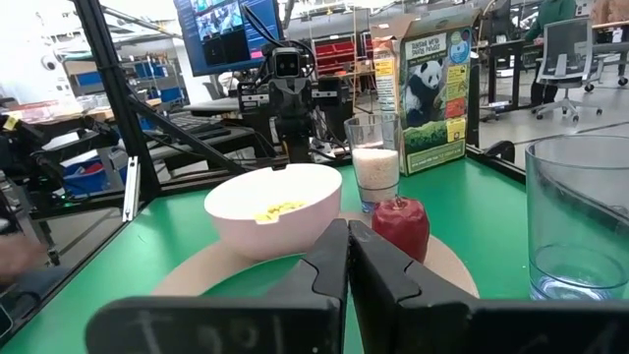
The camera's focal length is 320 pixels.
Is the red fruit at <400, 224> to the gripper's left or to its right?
right
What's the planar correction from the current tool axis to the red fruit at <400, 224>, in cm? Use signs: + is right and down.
(7.6, 10.6)
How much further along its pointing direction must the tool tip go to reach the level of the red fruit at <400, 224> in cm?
20.2
